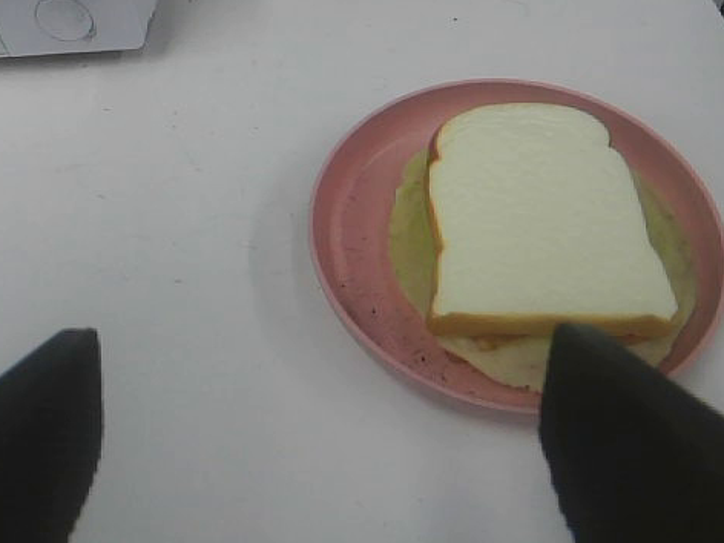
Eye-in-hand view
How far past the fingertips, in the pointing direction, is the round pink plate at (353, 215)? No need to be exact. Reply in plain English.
The round pink plate at (353, 215) is 292 millimeters ahead.
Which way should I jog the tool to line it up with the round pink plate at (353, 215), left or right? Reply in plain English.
Pretty sure it's right.
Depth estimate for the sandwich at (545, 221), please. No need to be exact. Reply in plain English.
It's about 373 millimeters away.
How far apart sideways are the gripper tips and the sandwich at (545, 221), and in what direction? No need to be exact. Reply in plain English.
About 113 millimeters right.
